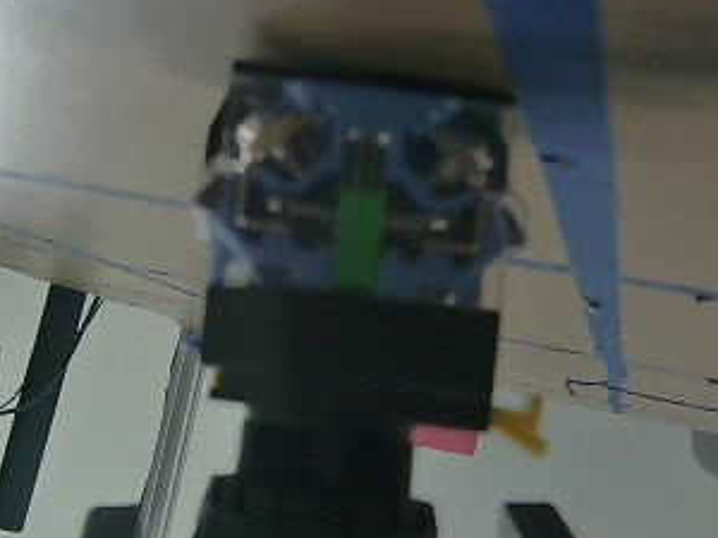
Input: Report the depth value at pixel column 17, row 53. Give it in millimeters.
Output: 147 mm
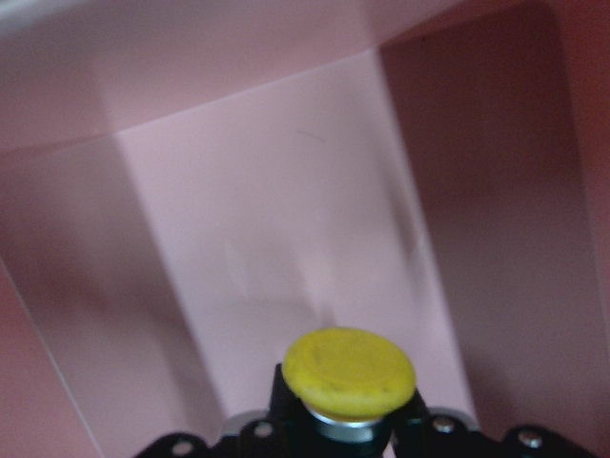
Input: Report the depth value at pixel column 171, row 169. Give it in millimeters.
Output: 170 mm
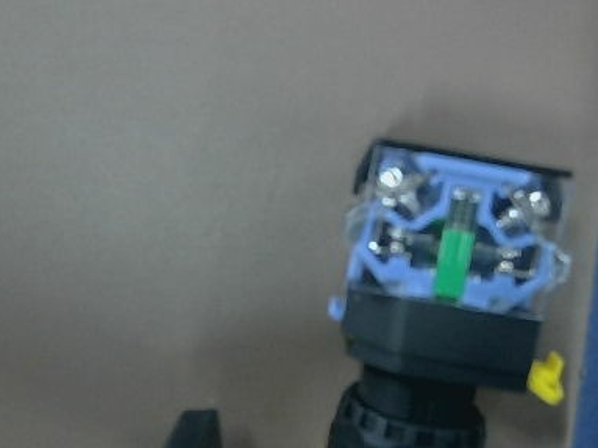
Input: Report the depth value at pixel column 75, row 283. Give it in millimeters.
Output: 152 mm
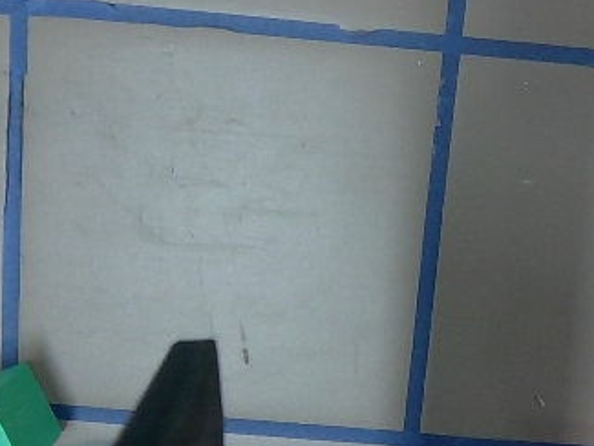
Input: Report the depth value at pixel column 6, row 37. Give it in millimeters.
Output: 480 mm
